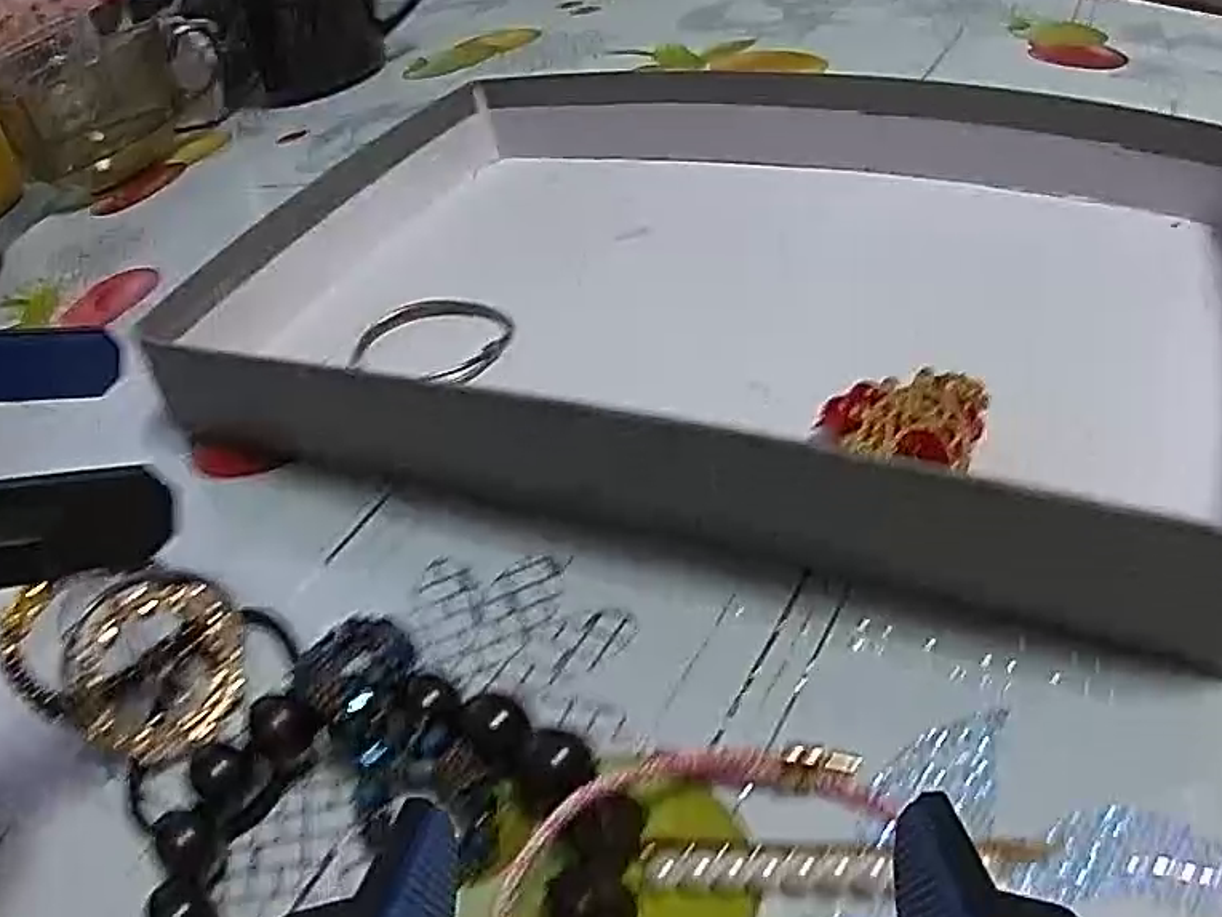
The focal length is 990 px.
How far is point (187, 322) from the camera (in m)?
0.27
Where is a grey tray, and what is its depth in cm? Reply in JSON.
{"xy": [678, 474], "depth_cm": 18.9}
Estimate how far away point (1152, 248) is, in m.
0.26
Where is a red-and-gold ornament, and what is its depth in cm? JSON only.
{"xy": [904, 415], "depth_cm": 20.1}
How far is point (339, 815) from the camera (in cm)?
17.4
